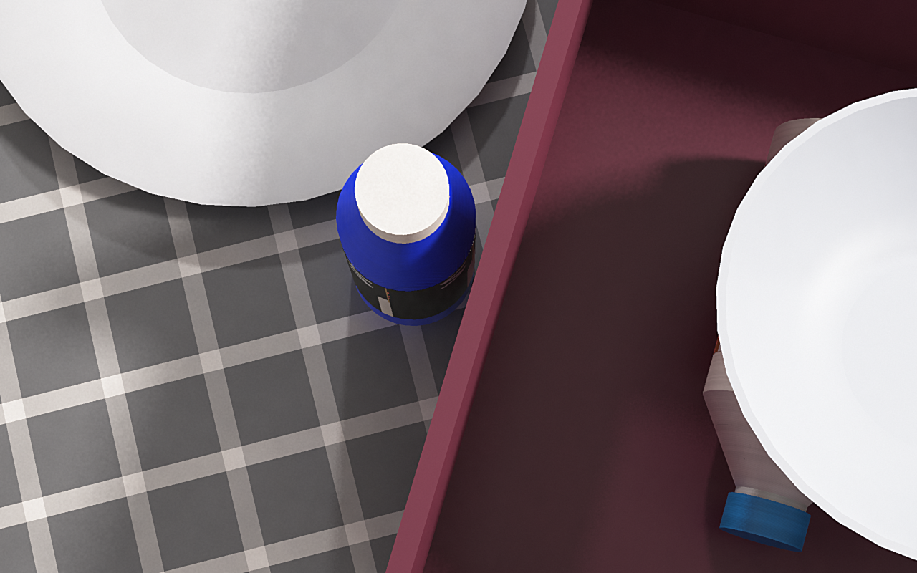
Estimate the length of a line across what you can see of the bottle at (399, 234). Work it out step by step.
True size ≈ 4.6 cm
Endpoints: (339, 234), (475, 234)
Apparent size = 475 − 339 = 136 px
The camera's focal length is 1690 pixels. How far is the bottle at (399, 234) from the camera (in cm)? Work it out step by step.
Distance = focal length × true size / apparent size = 1690 × 4.6 / 136 = 57.2 cm
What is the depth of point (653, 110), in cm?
66.8
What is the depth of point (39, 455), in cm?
64.6
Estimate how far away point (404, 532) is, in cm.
52.1
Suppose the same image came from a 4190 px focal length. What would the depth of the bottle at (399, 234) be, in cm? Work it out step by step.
Distance = focal length × true size / apparent size = 4190 × 4.6 / 136 = 141.7 cm
